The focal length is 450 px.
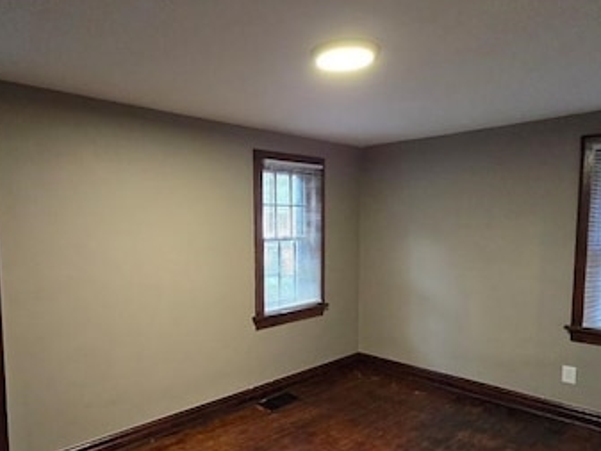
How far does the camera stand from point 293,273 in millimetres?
4174

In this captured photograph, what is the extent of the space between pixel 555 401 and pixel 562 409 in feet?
0.22

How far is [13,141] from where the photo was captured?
7.81 ft

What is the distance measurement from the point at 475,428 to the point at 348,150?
274 centimetres

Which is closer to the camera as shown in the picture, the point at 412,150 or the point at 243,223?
the point at 243,223

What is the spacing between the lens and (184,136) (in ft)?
10.7

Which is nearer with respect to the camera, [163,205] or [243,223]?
[163,205]

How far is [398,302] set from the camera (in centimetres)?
460

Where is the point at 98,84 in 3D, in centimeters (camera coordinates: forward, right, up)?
(249, -115, 78)

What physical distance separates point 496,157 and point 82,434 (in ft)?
12.4

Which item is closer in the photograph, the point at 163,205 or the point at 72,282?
the point at 72,282

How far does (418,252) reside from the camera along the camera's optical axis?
447cm

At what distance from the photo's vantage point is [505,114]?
3.61 metres

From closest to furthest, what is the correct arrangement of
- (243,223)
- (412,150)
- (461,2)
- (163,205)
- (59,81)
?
(461,2), (59,81), (163,205), (243,223), (412,150)

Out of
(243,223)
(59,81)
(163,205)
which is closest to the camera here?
(59,81)

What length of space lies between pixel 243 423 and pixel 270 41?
2.64 meters

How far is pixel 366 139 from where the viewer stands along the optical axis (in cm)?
445

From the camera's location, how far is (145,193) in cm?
301

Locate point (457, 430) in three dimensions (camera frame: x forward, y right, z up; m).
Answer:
(3.36, 1.11, -1.52)

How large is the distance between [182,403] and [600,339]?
3.08 m

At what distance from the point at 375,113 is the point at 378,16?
5.13 ft

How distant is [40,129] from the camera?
250 cm

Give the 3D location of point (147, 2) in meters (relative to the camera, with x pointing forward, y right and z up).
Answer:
(1.63, -0.56, 0.78)
